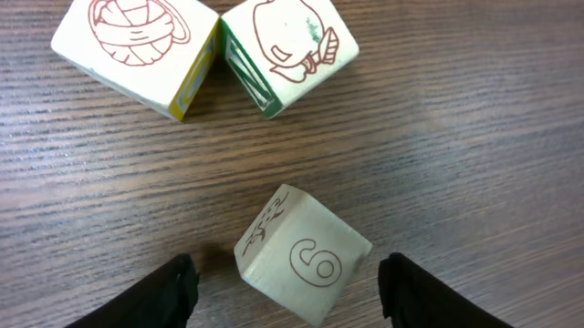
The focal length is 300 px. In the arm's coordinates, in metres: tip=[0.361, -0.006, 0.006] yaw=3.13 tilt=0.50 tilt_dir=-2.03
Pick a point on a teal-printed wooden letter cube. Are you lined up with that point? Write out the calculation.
Teal-printed wooden letter cube: pixel (288, 44)
Spot straight below the gripper: (289, 269)
Error right in the image ≈ -0.004 m
Error up in the image ≈ 0.068 m
Image right, in the arm's axes = (cos(yaw), sin(yaw)) = (cos(3.13), sin(3.13)) = (-1.000, 0.012)
Image up, in the arm's axes = (-sin(yaw), cos(yaw)) = (-0.012, -1.000)
Move = error right * image right + error up * image up = -0.004 * (-1.000, 0.012) + 0.068 * (-0.012, -1.000) = (0.003, -0.068) m
New position = tip + move = (0.361, -0.006) + (0.003, -0.068) = (0.364, -0.074) m
Length of the move = sqrt(0.003^2 + (-0.068)^2) = 0.068 m
Lined up (within 0.02 m)? 0.068 >= 0.02, so no
